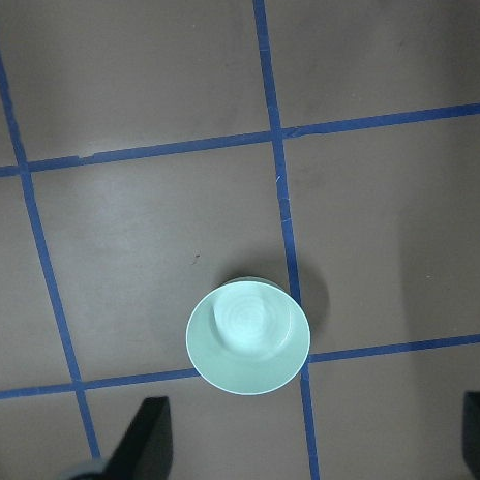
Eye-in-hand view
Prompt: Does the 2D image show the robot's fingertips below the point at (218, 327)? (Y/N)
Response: Y

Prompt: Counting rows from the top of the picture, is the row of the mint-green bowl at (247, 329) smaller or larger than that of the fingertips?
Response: Smaller

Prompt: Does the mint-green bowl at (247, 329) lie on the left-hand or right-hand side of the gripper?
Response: Left

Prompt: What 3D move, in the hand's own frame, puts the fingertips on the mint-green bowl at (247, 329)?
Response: Left: 4.7cm, then down: 7.8cm, then forward: 33.6cm

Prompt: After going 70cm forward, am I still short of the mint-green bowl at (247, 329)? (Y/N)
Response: N

